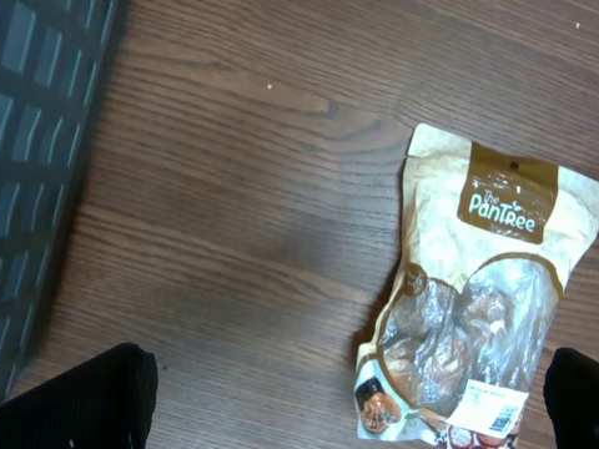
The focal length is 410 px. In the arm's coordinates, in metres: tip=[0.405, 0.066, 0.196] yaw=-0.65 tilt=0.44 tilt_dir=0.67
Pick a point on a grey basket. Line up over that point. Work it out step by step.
Grey basket: pixel (29, 49)
Spot straight below the gripper: (307, 262)
Offset right in the image ≈ -0.124 m
Offset up in the image ≈ 0.107 m
Image right, in the arm's axes = (cos(yaw), sin(yaw)) = (cos(-0.65), sin(-0.65)) = (0.796, -0.605)
Image up, in the arm's axes = (-sin(yaw), cos(yaw)) = (0.605, 0.796)
Move = offset right · image right + offset up · image up = -0.124 · (0.796, -0.605) + 0.107 · (0.605, 0.796) = (-0.034, 0.160) m
Target = tip + move = (0.405, 0.066) + (-0.034, 0.160) = (0.371, 0.226) m
Length of the move = √((-0.034)² + 0.160²) = 0.164 m
Lined up before moving (within 0.02 m)? 0.164 ≥ 0.02, so no
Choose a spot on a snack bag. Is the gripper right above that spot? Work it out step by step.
Snack bag: pixel (503, 211)
Spot straight below the gripper: (307, 262)
Offset right in the image ≈ 0.138 m
Offset up in the image ≈ 0.038 m
Image right, in the arm's axes = (cos(yaw), sin(yaw)) = (cos(-0.65), sin(-0.65)) = (0.796, -0.605)
Image up, in the arm's axes = (-sin(yaw), cos(yaw)) = (0.605, 0.796)
Move = offset right · image right + offset up · image up = 0.138 · (0.796, -0.605) + 0.038 · (0.605, 0.796) = (0.133, -0.053) m
Target = tip + move = (0.405, 0.066) + (0.133, -0.053) = (0.538, 0.013) m
Length of the move = √(0.133² + (-0.053)²) = 0.143 m
Lined up (within 0.02 m)? 0.143 ≥ 0.02, so no
